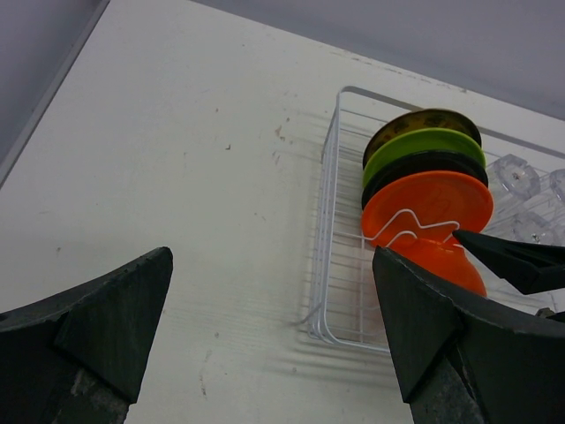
How far off is the spot at (552, 117) from the plates seen at (424, 146)?
A) 13.9 in B) 9.2 in C) 21.0 in D) 31.6 in
C)
Depth reading at the plates seen at (424, 146)?
A) 15.7 in B) 7.2 in
A)
What's the camera depth reading for the spot at (552, 117)?
A) 18.8 in B) 43.0 in C) 12.4 in D) 28.4 in
D)
